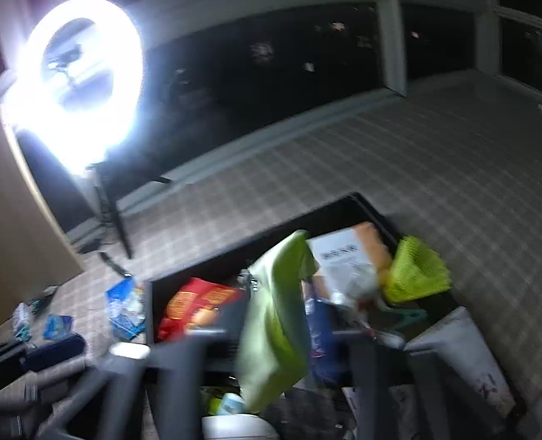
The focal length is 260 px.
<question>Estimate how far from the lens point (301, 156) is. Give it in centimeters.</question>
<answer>about 52.3 centimeters</answer>
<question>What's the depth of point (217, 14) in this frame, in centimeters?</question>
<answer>about 40.7 centimeters</answer>
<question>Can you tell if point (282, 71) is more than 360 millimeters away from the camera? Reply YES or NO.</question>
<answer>YES</answer>
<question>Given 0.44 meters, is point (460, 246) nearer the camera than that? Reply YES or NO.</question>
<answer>YES</answer>
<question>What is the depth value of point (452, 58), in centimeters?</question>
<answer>about 67.3 centimeters</answer>
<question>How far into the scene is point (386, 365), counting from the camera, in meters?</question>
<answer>about 0.062 meters</answer>
